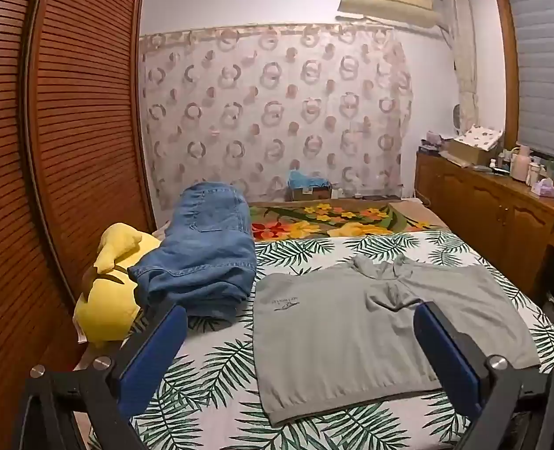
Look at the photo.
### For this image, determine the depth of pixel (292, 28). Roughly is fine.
1.8m

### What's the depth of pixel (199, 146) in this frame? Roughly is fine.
2.1m

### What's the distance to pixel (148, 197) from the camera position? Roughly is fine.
1.3m

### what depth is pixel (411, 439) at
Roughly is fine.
0.2m

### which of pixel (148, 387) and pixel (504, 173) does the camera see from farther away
pixel (504, 173)

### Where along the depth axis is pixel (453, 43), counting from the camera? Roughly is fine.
1.7m

